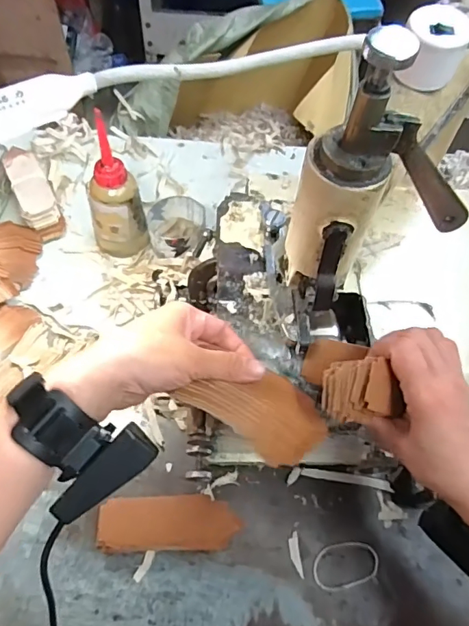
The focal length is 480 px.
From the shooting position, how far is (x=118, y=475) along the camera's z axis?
12.08 inches

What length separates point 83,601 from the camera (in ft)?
1.37

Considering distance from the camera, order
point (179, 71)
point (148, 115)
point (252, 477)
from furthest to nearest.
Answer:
point (148, 115)
point (252, 477)
point (179, 71)

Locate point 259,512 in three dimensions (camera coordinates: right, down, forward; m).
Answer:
(0.024, 0.191, 0.459)

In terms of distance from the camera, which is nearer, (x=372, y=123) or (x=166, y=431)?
(x=372, y=123)

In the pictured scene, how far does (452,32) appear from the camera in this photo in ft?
0.97

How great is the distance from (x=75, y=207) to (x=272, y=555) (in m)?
0.47

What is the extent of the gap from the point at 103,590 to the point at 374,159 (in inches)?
16.22

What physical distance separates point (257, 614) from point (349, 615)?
0.08m

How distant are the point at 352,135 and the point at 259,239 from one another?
19.6cm

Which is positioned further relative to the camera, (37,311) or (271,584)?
(37,311)

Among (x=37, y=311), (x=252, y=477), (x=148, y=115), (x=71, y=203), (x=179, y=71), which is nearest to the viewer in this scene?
(x=179, y=71)

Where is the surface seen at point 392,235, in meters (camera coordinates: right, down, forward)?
(0.149, -0.073, 0.453)

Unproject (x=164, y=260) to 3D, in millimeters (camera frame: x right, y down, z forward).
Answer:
(-84, -63, 577)

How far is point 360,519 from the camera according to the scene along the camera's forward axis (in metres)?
0.46

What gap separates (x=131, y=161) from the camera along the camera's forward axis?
2.203 ft

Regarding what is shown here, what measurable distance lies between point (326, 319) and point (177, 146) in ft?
1.33

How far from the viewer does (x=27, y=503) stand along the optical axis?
0.920 feet

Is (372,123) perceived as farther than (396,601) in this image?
No

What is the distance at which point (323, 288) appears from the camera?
12.46 inches

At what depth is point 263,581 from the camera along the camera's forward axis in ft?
1.41

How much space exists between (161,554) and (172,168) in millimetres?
479

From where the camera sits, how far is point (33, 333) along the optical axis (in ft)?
1.58
